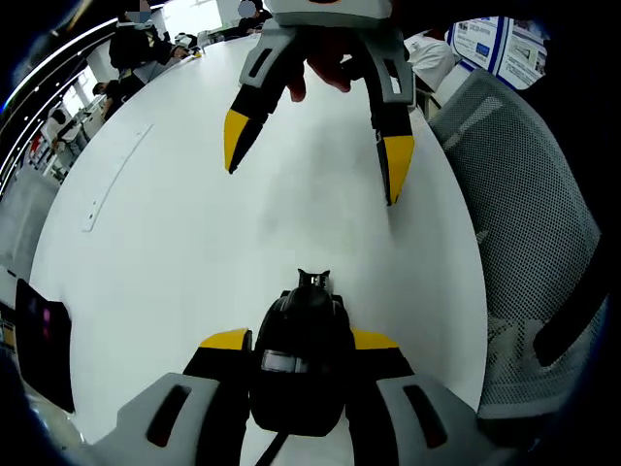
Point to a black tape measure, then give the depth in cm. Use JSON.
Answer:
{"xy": [303, 354], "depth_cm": 7.4}

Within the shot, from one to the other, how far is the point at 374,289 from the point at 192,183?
0.249m

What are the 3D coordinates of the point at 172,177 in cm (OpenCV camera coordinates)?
(-19.4, -8.7, 24.5)

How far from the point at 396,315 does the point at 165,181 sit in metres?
0.335

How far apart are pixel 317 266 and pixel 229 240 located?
92mm

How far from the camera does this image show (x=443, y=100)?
4.665 feet

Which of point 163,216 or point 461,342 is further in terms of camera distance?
point 163,216

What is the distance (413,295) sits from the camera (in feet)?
0.543

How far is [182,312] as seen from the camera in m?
0.168

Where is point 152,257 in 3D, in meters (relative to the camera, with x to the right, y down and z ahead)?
(-0.181, 0.025, 0.194)

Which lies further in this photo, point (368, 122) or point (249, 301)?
point (368, 122)

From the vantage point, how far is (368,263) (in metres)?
0.182

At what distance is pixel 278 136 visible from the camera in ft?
0.858

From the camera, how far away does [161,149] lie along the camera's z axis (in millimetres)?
282

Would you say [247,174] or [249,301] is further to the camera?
[247,174]

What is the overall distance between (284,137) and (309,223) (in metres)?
0.142

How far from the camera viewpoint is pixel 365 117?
276mm

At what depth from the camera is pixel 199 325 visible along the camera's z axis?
0.163 m
